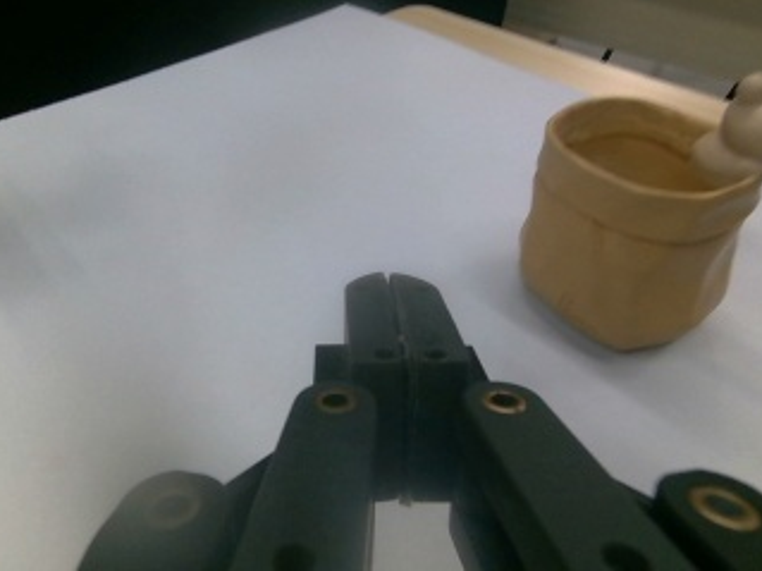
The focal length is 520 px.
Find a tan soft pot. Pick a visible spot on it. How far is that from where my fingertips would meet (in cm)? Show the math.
Where the fingertips would meet: pixel (381, 313), depth ≈ 11.2 cm
Tan soft pot: pixel (631, 228), depth ≈ 18.2 cm
Forward = object depth - fingertip depth = 18.2 - 11.2 = 7.0 cm
Right of the fingertips ≈ 9.4 cm
Down from the fingertips ≈ -2.6 cm
Straight-line distance = √(forward² + right² + down²) = √(7.0² + 9.4² + (-2.6)²) = 12.0 cm
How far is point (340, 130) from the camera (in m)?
0.372
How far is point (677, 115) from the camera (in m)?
0.210
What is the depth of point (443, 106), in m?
0.382
